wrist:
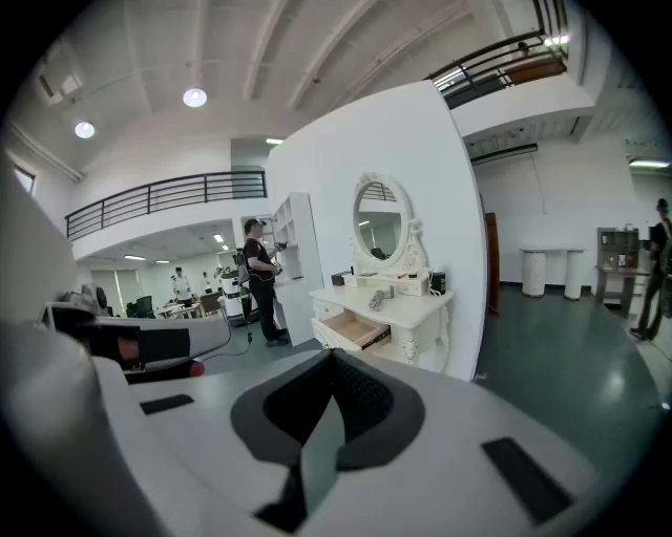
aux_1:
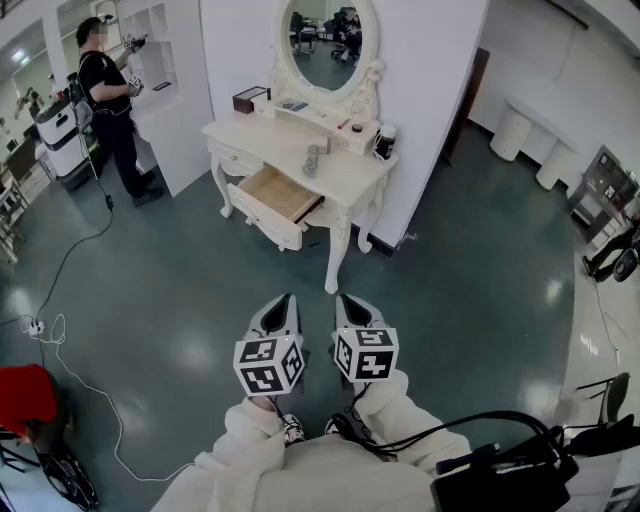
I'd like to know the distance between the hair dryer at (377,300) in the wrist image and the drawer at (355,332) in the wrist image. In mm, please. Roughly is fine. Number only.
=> 239
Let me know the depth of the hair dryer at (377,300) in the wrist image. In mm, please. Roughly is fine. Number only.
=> 738
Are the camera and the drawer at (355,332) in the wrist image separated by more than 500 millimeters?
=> Yes
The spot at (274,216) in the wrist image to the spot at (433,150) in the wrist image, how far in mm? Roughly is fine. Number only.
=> 2444
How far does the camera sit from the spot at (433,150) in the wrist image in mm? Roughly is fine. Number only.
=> 655
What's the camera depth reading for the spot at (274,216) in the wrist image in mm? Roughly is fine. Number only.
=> 2515
